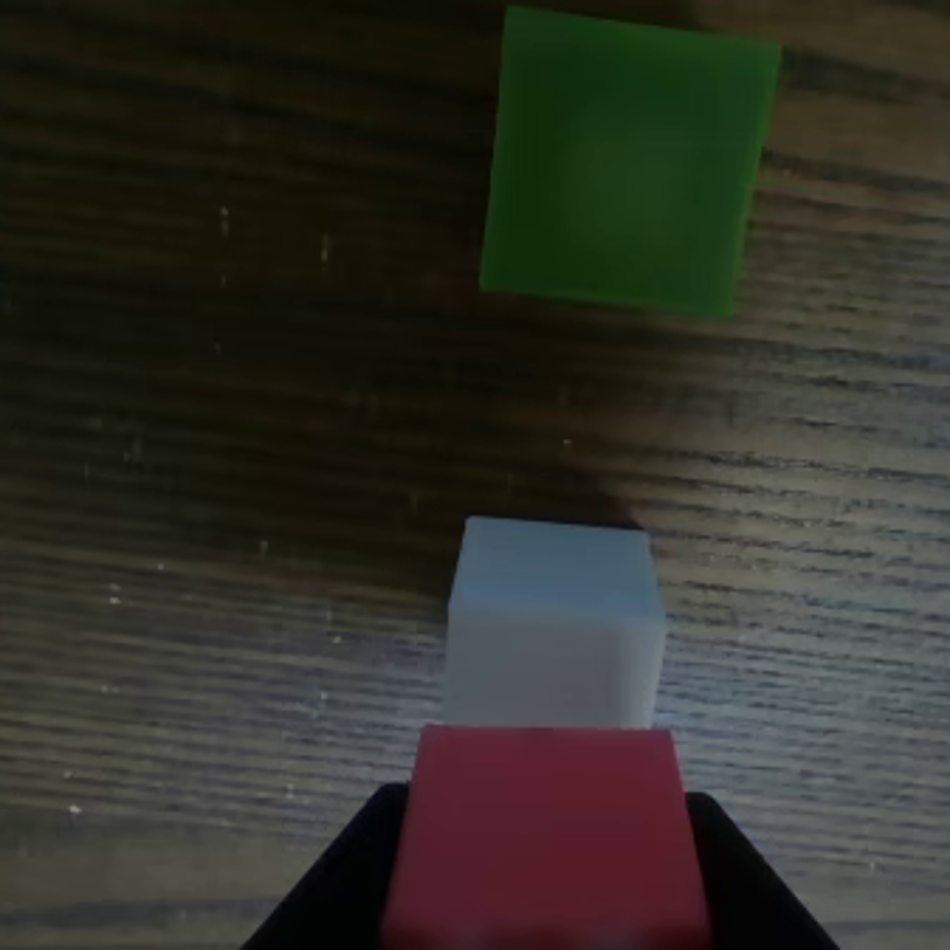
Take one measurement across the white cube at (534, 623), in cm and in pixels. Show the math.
True span ≈ 2.5 cm
Edges: (448, 619), (662, 630)
Apparent span = √((662 - 448)² + (630 - 619)²) = 214 px
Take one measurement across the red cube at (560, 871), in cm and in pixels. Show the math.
True span ≈ 2.5 cm
Edges: (396, 871), (697, 871)
Apparent span = 697 - 396 = 301 px
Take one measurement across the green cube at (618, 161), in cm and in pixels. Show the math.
True span ≈ 2.5 cm
Edges: (496, 147), (753, 178)
Apparent span = √((753 - 496)² + (178 - 147)²) = 259 px
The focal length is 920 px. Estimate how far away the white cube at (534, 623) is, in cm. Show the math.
Depth = focal length · true span / apparent span = 920 · 2.5 / 214 = 10.7 cm
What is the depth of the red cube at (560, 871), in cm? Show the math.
Depth = focal length · true span / apparent span = 920 · 2.5 / 301 = 7.6 cm
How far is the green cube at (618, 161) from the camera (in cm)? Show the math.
Depth = focal length · true span / apparent span = 920 · 2.5 / 259 = 8.9 cm
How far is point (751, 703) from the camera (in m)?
0.142
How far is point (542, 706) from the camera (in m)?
0.111
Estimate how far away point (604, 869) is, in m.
0.076
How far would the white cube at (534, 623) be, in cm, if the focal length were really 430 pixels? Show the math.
Depth = focal length · true span / apparent span = 430 · 2.5 / 214 = 5.0 cm
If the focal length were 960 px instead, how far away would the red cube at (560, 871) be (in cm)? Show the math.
Depth = focal length · true span / apparent span = 960 · 2.5 / 301 = 8.0 cm
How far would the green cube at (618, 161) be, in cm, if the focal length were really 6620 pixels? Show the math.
Depth = focal length · true span / apparent span = 6620 · 2.5 / 259 = 63.9 cm
